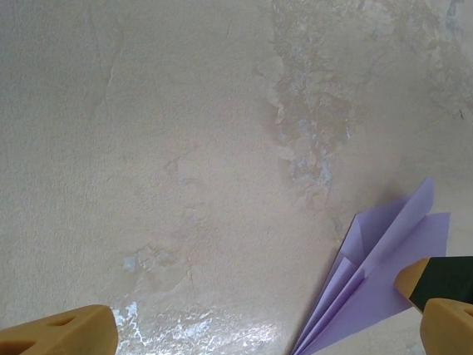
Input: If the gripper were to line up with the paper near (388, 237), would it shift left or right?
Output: right
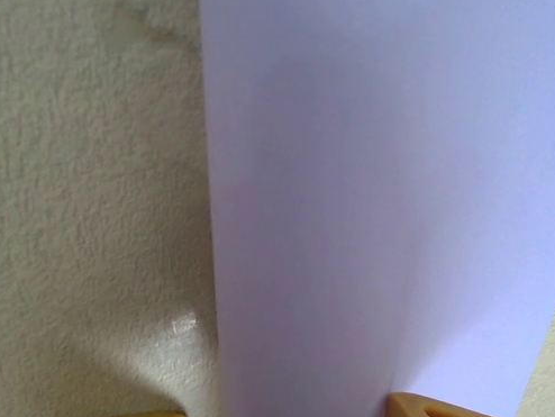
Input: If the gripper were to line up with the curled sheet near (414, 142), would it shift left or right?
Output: right
